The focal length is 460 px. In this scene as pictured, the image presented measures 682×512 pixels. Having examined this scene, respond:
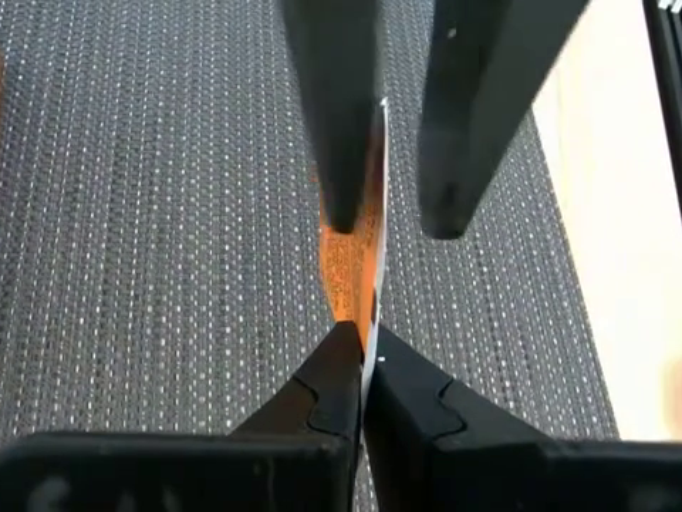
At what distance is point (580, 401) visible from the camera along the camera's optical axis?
0.848 ft

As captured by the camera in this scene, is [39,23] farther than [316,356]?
Yes

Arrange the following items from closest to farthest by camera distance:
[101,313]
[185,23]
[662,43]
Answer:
[101,313], [185,23], [662,43]

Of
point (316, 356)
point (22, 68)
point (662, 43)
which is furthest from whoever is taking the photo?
point (662, 43)

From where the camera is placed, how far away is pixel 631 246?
310 mm

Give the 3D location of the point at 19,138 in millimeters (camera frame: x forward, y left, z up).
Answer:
(214, 160, 58)

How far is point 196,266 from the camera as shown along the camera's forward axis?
0.220 meters

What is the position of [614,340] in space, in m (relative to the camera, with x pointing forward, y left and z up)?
(0.279, -0.158, -0.049)

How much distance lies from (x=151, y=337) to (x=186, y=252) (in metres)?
0.044

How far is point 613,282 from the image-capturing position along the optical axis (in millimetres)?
294

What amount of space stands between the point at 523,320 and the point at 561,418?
54mm

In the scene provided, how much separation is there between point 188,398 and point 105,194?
0.354 ft

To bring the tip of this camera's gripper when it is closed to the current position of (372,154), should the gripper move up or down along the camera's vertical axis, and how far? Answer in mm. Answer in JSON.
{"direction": "up", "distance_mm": 37}

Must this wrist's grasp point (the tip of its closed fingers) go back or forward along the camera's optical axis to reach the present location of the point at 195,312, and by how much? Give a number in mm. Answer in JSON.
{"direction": "forward", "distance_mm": 103}

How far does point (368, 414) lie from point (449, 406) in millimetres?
22

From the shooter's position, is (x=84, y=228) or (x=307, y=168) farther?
(x=307, y=168)

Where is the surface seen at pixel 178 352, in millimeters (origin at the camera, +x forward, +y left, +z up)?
(204, 74, -44)

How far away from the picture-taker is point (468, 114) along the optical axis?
74mm

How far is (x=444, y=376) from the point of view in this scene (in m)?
0.076

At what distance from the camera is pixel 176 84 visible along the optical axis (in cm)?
25.1

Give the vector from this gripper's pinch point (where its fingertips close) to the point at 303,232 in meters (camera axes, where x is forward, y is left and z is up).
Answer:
(0.134, 0.021, 0.033)

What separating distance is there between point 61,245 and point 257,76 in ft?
0.477

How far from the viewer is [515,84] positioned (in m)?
0.072

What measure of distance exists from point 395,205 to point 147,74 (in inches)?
6.21

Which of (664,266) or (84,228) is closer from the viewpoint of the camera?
(84,228)

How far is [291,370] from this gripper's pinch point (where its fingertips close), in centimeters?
11.5

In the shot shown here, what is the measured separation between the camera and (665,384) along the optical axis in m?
0.279
